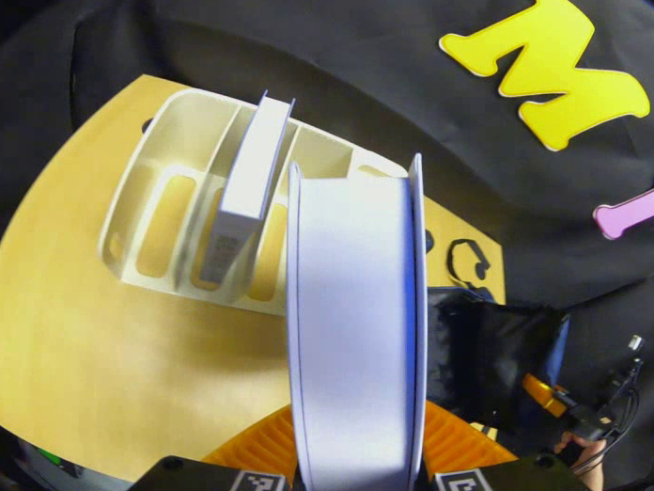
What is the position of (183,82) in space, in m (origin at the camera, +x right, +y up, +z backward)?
(-0.309, 0.391, -0.479)

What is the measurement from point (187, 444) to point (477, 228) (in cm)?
85.1

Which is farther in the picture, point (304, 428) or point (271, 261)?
point (271, 261)

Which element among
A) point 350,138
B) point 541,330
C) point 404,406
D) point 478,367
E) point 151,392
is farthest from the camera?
point 350,138

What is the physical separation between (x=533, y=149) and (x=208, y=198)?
0.580m

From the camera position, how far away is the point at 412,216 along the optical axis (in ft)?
0.299

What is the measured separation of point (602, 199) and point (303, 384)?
758 mm

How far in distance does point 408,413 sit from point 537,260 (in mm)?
941

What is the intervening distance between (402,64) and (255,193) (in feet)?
1.255

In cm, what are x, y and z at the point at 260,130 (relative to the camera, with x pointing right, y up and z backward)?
(-5.9, 11.3, -23.6)

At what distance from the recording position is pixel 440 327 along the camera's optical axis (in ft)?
1.694

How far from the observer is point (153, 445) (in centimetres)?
25.4

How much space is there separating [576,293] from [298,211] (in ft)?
3.441

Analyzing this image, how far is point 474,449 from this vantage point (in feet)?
0.230

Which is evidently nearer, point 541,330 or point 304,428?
point 304,428

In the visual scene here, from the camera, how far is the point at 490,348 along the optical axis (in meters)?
0.432

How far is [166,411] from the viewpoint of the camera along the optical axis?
28.8 cm

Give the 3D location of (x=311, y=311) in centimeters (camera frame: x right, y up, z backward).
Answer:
(-0.5, -2.2, -8.6)

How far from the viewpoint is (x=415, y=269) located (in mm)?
87

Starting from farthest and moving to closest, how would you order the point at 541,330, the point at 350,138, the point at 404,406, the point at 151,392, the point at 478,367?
the point at 350,138
the point at 478,367
the point at 541,330
the point at 151,392
the point at 404,406

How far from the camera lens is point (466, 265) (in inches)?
27.38

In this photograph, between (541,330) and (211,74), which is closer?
(541,330)

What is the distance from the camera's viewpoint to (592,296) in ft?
2.244
